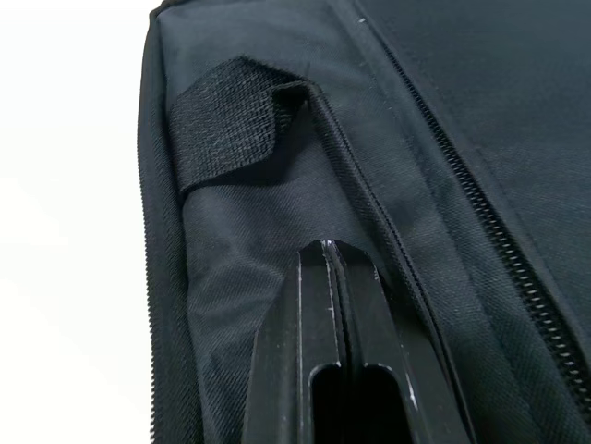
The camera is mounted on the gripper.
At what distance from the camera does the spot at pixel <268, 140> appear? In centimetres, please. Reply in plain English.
The spot at pixel <268, 140> has a depth from the camera of 10.7 cm.
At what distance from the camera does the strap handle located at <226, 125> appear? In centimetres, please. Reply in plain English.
The strap handle located at <226, 125> has a depth from the camera of 11.1 cm.
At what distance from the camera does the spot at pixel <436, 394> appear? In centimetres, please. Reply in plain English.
The spot at pixel <436, 394> has a depth from the camera of 5.5 cm.
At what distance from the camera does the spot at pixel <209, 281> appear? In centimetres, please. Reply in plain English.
The spot at pixel <209, 281> has a depth from the camera of 9.6 cm.
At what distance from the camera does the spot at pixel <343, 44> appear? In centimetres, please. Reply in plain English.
The spot at pixel <343, 44> has a depth from the camera of 13.6 cm.
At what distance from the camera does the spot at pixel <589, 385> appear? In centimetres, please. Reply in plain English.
The spot at pixel <589, 385> has a depth from the camera of 6.8 cm.
